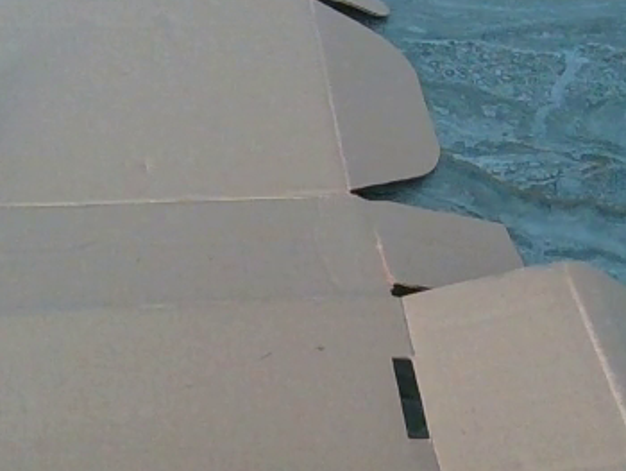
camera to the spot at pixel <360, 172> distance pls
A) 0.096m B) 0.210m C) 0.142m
B)
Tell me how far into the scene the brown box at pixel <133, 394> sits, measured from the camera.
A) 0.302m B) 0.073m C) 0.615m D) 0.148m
D)
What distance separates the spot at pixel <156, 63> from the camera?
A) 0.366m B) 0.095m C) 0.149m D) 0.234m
D)
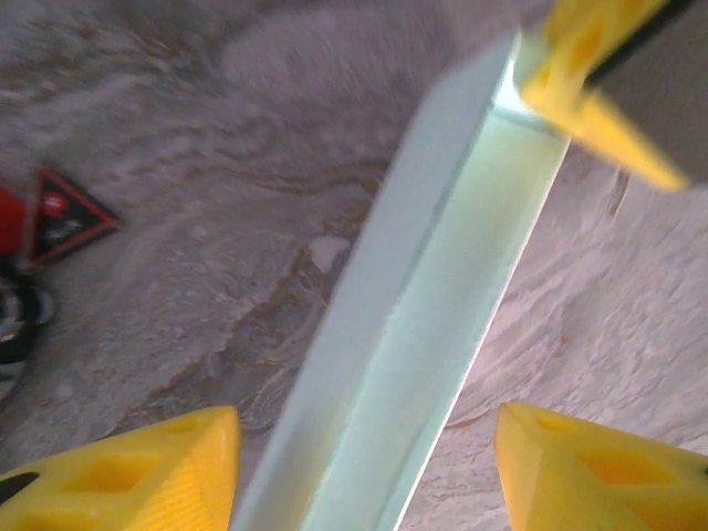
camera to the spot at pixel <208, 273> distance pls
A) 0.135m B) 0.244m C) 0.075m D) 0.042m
B)
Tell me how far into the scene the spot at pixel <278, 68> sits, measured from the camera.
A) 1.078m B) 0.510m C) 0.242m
C)
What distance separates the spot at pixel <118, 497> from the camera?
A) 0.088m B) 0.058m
B)
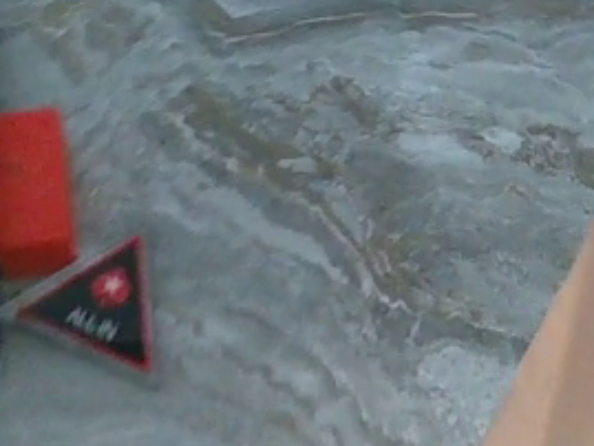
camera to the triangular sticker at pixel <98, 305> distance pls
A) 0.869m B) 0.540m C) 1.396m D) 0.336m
D)
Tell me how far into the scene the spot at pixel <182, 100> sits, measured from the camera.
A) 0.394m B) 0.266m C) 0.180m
A)
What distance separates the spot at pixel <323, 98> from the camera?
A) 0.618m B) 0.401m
B)
